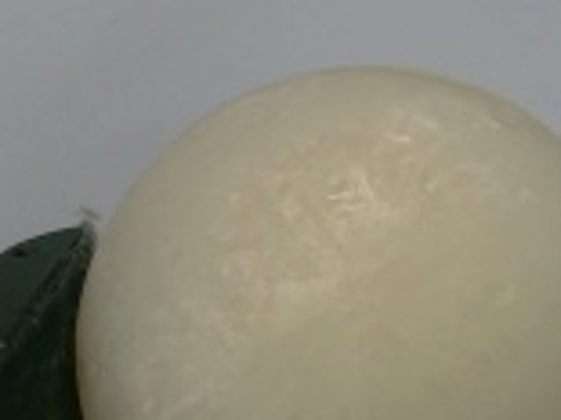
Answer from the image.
1. How far away from the viewer does the cream ball at (374, 356) sit?
[a] 12.3 cm [b] 21.3 cm [c] 36.7 cm [d] 7.2 cm
[d] 7.2 cm
2. Need depth of the spot at (103, 291) from the camera.
[a] 4.8 cm [b] 8.2 cm [c] 2.8 cm [d] 1.7 cm
[b] 8.2 cm
3. Could you tell me how far apart the cream ball at (374, 356) and the spot at (175, 229) really are?
[a] 2.4 cm [b] 1.2 cm
[a] 2.4 cm
